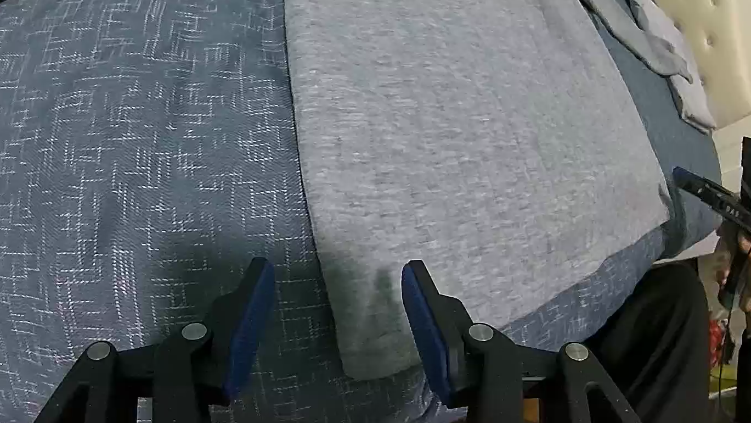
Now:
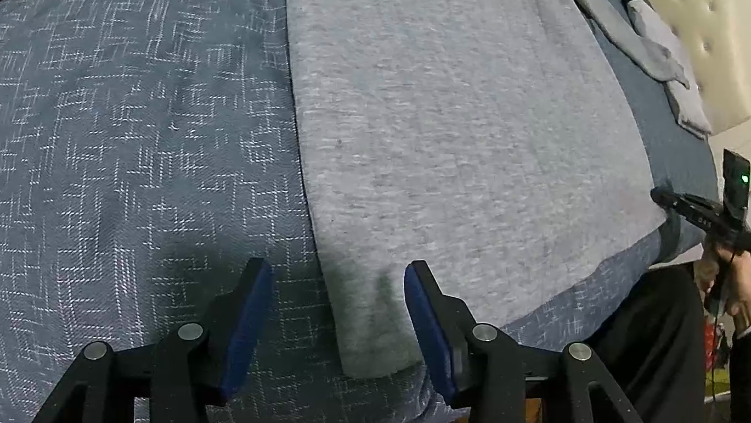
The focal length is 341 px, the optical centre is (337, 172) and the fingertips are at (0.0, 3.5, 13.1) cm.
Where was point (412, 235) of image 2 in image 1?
[413, 234]
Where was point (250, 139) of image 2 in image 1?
[249, 138]
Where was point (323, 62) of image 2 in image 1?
[322, 59]
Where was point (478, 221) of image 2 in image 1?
[480, 219]
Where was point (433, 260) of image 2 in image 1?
[435, 258]
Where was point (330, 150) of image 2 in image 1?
[330, 148]
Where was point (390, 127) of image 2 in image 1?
[391, 124]
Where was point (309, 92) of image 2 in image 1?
[307, 90]
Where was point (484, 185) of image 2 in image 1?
[486, 182]
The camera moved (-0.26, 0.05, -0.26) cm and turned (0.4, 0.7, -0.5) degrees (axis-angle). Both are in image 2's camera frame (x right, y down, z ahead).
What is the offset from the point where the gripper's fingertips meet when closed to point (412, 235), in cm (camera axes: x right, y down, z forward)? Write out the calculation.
Match in image 1: (413, 234)
Lens distortion: small
Corrected for the turn = (413, 234) rotated by (-0.4, -0.7, 0.5) degrees = (408, 237)
Shift in x = 408 − 412 = -4 px, too small to triangulate
Estimated depth ≈ 17.1 cm
Right of the camera ≈ 3.9 cm
Down from the camera ≈ 3.3 cm
Offset = (right, down, depth) − fingertips = (3.9, 3.3, 17.1) − (0.0, 3.5, 13.1) = (3.9, -0.2, 4.0) cm
Between the fingers? no
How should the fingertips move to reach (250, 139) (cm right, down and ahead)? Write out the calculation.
Match in image 1: (249, 138)
Lens distortion: small
Corrected for the turn = (249, 138) rotated by (-0.4, -0.7, 0.5) degrees = (245, 140)
Shift in x = 245 − 250 = -5 px, too small to triangulate
Estimated depth ≈ 16.7 cm
Right of the camera = (x − centre x) × depth / focal length = (250 − 337) × 16.7 / 341 = -4.3 cm
Down from the camera = (y − centre y) × depth / focal length = (139 − 172) × 16.7 / 341 = -1.6 cm
Offset = (right, down, depth) − fingertips = (-4.3, -1.6, 16.7) − (0.0, 3.5, 13.1) = (-4.3, -5.1, 3.6) cm
Between the fingers? no
